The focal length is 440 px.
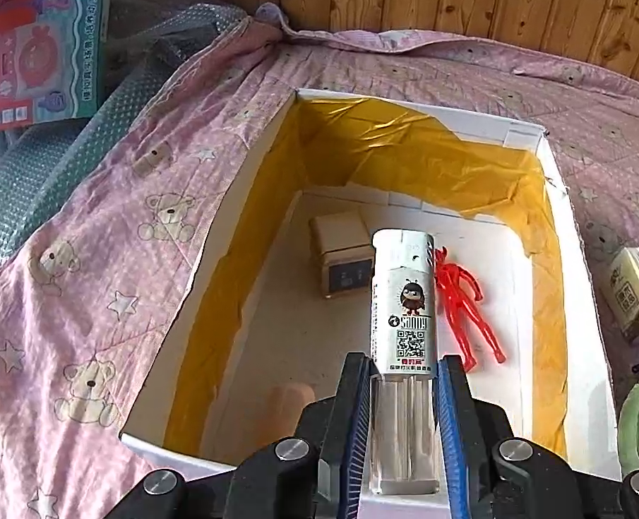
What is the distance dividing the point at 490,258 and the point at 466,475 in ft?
1.081

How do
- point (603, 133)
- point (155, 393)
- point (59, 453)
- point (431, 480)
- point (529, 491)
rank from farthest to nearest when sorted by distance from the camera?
point (603, 133) > point (59, 453) > point (155, 393) > point (431, 480) > point (529, 491)

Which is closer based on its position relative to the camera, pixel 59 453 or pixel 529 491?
pixel 529 491

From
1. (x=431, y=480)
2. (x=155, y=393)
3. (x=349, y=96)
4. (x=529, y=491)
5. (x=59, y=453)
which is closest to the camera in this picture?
(x=529, y=491)

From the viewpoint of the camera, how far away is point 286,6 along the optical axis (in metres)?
0.655

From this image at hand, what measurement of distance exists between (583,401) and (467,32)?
0.624 metres

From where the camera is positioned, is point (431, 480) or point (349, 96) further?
point (349, 96)

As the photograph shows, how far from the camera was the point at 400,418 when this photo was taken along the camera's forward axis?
11.6 centimetres

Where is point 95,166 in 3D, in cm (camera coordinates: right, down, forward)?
(-27.9, -10.9, 47.4)

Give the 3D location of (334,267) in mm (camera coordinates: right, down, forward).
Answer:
(11, 6, 323)

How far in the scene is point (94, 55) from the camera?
0.504 metres

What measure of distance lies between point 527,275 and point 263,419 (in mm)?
240

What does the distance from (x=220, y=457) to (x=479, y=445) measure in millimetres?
231

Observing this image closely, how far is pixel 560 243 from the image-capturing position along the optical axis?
0.254 meters

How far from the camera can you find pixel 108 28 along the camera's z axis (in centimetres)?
54.9

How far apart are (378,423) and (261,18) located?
728 mm

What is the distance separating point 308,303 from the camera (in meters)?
0.347

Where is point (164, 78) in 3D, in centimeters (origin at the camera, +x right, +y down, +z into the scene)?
(-24.0, -26.1, 57.8)

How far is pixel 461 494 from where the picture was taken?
0.071 m

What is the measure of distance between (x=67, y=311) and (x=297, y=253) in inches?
8.43

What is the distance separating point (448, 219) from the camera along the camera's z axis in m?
0.406

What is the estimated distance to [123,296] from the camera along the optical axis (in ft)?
1.150

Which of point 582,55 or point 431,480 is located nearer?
point 431,480
